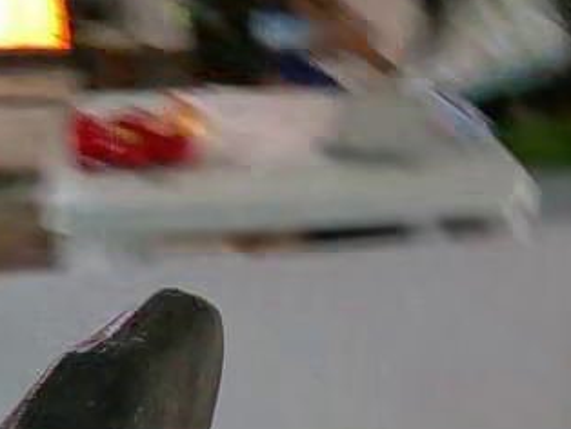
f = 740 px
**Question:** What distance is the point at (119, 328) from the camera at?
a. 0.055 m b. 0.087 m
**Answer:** b

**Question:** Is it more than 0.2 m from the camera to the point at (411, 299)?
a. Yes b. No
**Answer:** a

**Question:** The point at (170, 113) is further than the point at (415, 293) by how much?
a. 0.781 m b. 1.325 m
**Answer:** a

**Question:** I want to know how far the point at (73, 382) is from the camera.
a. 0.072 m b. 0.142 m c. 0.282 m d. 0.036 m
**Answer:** a

